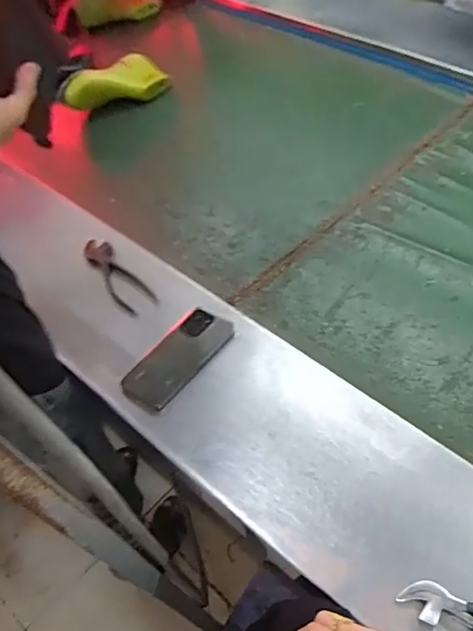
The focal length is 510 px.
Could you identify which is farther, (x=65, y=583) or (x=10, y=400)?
(x=65, y=583)

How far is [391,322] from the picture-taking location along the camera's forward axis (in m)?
0.772

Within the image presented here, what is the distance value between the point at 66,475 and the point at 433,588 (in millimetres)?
383

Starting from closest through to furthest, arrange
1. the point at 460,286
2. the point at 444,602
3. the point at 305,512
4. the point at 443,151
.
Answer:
1. the point at 444,602
2. the point at 305,512
3. the point at 460,286
4. the point at 443,151

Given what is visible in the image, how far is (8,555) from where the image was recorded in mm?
1471

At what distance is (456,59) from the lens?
1201 mm

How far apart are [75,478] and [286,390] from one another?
0.307 m

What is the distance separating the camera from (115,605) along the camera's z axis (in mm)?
1270

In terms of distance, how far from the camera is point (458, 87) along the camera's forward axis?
1.148 meters

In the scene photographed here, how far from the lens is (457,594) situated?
470 millimetres

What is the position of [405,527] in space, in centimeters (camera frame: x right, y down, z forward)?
(19.3, 24.2, 53.2)

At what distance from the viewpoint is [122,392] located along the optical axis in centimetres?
74.9

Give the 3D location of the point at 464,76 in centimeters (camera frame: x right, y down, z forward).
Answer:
(49.0, -48.9, 115.7)

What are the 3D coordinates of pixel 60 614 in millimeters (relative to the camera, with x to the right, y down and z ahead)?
(-467, 793, 1291)

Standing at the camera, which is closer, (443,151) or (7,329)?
(7,329)

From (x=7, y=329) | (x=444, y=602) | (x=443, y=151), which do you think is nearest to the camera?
(x=444, y=602)

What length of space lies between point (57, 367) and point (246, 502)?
14.10 inches

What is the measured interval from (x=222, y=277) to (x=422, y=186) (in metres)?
0.413

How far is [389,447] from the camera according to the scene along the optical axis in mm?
593

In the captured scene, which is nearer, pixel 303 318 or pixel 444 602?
pixel 444 602

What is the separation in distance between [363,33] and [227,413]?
107.4 centimetres

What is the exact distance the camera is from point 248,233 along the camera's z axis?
3.228 feet

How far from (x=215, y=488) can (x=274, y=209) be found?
1.927 ft
